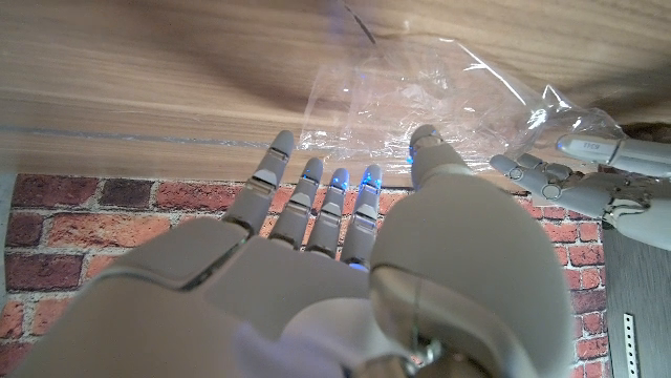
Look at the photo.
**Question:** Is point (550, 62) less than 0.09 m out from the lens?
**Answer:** Nope.

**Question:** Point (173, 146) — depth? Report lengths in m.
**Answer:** 0.293 m.

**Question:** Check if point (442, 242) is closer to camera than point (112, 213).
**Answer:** Yep.

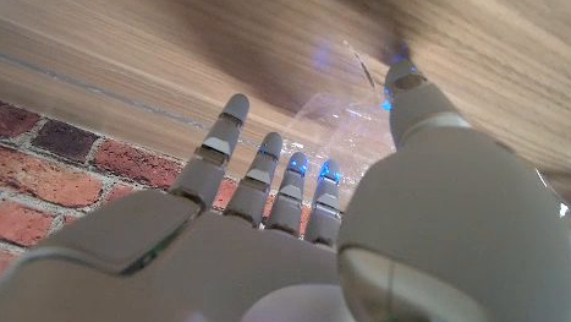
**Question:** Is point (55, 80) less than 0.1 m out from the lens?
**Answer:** Nope.

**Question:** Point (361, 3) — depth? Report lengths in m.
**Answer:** 0.108 m.

